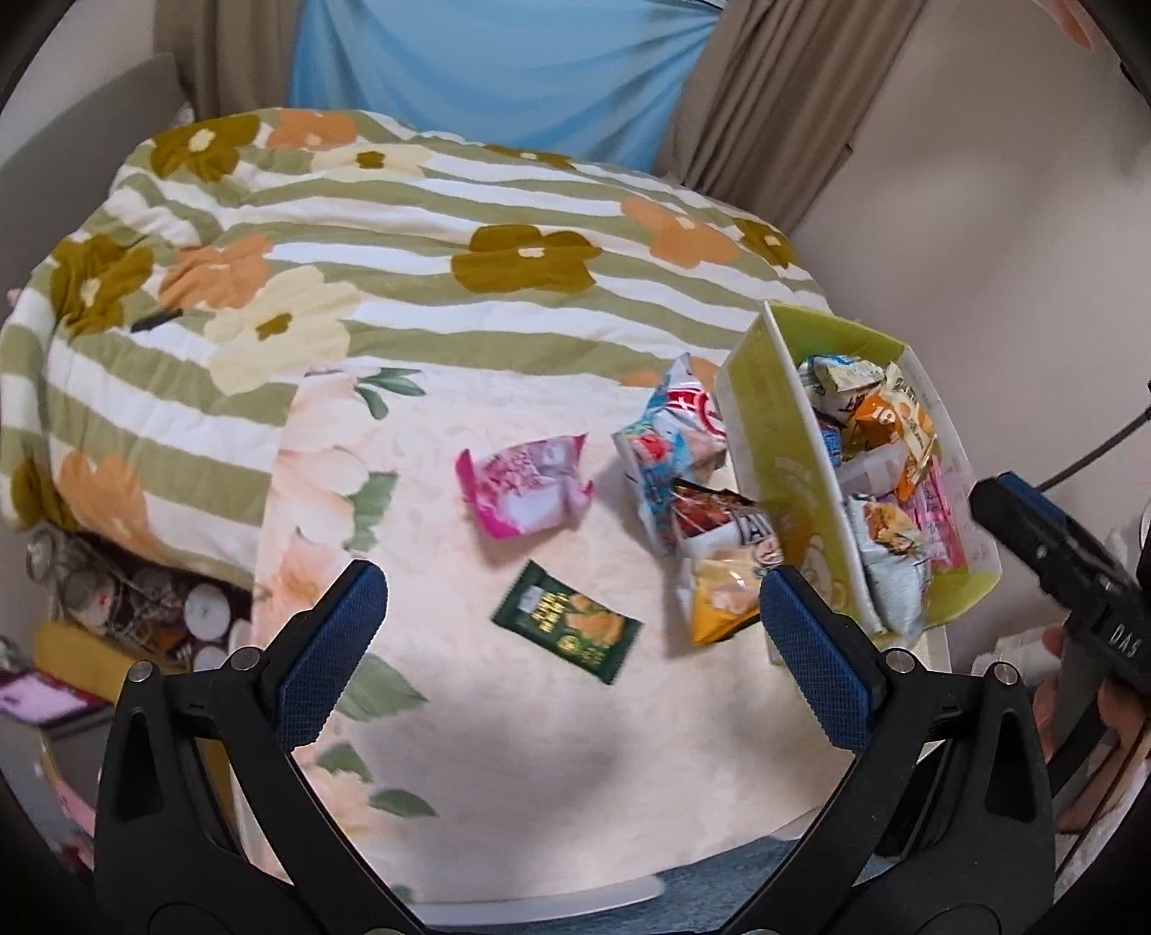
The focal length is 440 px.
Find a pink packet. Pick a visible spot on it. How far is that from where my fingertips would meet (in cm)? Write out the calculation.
Where the fingertips would meet: pixel (574, 556), depth ≈ 13.1 cm
Pink packet: pixel (526, 486), depth ≈ 30.1 cm
Forward = object depth - fingertip depth = 30.1 - 13.1 = 17.0 cm
Right of the fingertips ≈ -3.3 cm
Down from the fingertips ≈ -0.3 cm
Total distance = sqrt(forward^2 + right^2 + down^2) = sqrt(17.0^2 + (-3.3)^2 + (-0.3)^2) = 17.3 cm
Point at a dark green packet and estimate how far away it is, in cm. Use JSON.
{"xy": [569, 623], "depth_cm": 29.5}
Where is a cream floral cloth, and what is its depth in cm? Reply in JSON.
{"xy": [447, 756], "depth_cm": 23.0}
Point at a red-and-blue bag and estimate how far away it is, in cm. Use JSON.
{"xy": [673, 439], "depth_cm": 31.5}
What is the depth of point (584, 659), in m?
0.287
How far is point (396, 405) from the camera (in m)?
0.357
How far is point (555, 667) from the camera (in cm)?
28.3
